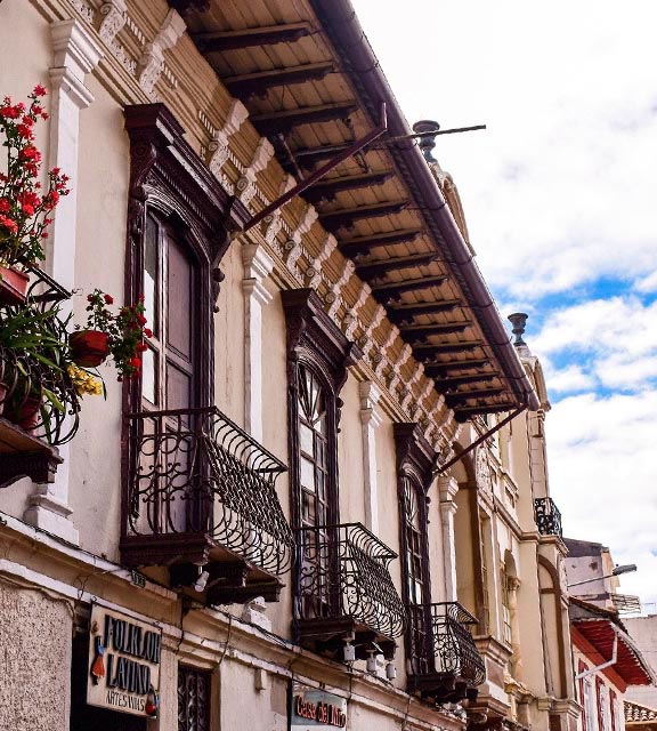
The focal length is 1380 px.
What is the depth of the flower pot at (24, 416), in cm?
676.6
